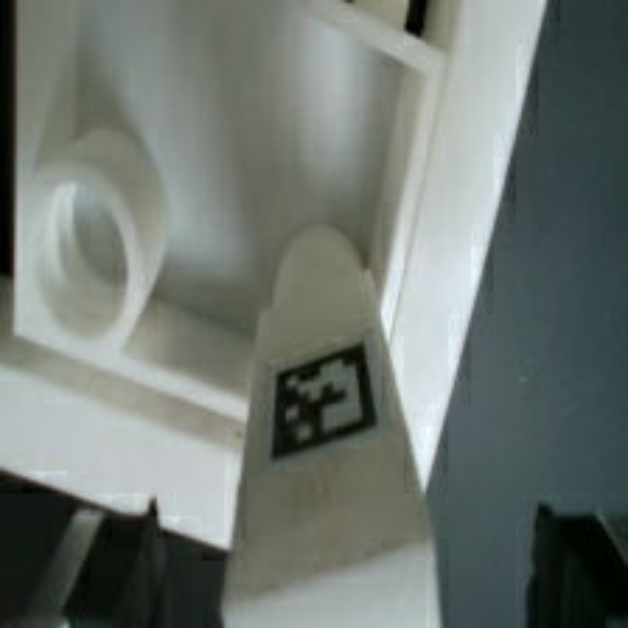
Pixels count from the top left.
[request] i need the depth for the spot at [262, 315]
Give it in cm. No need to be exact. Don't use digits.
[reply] twelve centimetres
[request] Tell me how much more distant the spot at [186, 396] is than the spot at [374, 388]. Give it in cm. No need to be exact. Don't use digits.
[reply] four centimetres
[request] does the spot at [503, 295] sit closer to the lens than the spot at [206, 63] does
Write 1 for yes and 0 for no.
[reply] 0
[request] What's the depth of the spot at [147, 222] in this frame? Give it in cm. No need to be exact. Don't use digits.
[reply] thirteen centimetres
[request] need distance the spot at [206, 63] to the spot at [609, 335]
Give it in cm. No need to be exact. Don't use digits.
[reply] sixteen centimetres
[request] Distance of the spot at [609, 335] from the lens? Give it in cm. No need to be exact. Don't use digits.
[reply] seventeen centimetres
